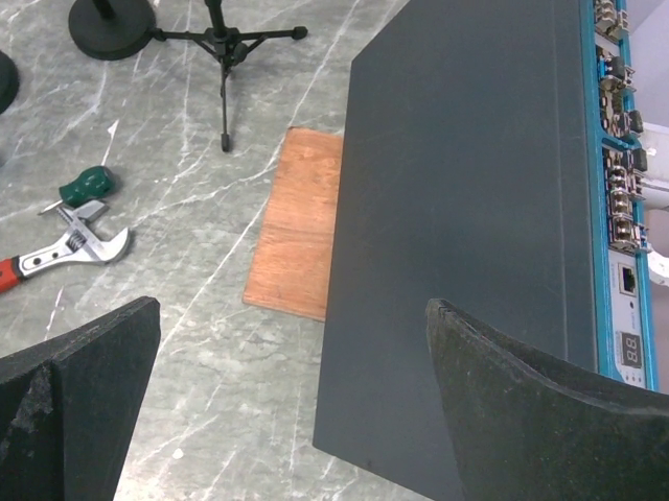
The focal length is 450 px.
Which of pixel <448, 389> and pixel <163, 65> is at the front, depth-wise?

Pixel <448, 389>.

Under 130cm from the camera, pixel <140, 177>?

Yep.

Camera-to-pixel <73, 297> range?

Around 48.7cm.

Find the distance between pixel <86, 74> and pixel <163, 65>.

Around 9.9cm.

